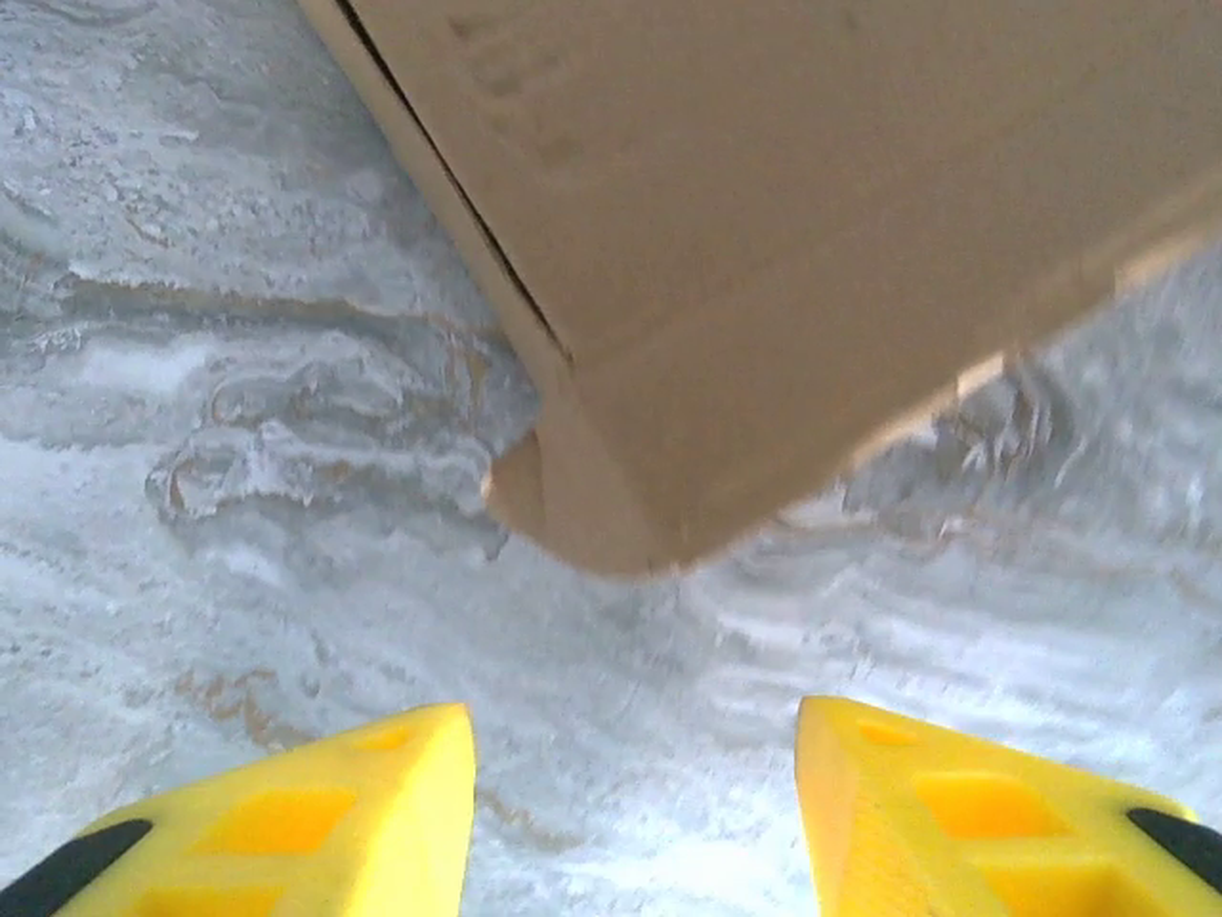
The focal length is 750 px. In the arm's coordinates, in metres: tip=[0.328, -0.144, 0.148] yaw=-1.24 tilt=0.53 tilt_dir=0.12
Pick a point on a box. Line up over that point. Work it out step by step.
Box: pixel (757, 228)
Going straight down, the gripper lands at: (577, 606)
Gap right in the picture ≈ 0.035 m
Gap up in the picture ≈ 0.089 m
Picture right, in the arm's axes = (cos(yaw), sin(yaw)) = (cos(-1.24), sin(-1.24)) = (0.325, -0.946)
Picture up, in the arm's axes = (-sin(yaw), cos(yaw)) = (0.946, 0.325)
Move = gap right × picture right + gap up × picture up = 0.035 × (0.325, -0.946) + 0.089 × (0.946, 0.325) = (0.096, -0.004) m
Target = tip + move = (0.328, -0.144) + (0.096, -0.004) = (0.424, -0.148) m
Distance to move = √(0.096² + (-0.004)²) = 0.096 m
Lined up already (within 0.02 m)? 0.096 ≥ 0.02, so no
